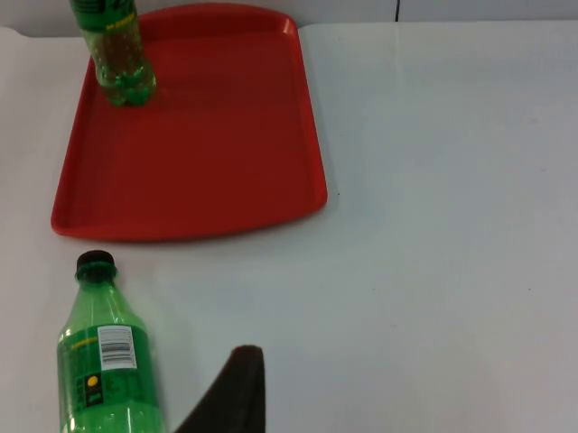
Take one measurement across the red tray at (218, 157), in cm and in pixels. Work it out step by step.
True span ≈ 25.9 cm
Edge pixels: (70, 139), (310, 104)
Span in pixels = √((310 − 70)² + (139 − 104)²) = 243 px
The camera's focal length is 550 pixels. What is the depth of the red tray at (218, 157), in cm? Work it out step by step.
Distance = focal length × true span / span in pixels = 550 × 25.9 / 243 = 58.6 cm
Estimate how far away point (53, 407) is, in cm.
40.8
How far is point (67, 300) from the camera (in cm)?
46.8
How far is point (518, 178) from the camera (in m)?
0.534
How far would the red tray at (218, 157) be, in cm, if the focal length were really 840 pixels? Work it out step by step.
Distance = focal length × true span / span in pixels = 840 × 25.9 / 243 = 89.5 cm
